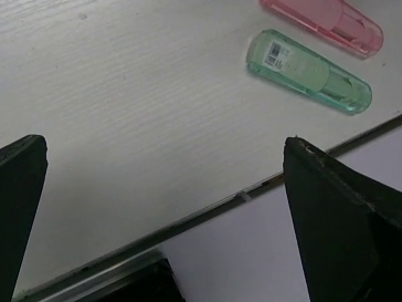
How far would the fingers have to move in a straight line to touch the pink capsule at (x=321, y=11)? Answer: 157 millimetres
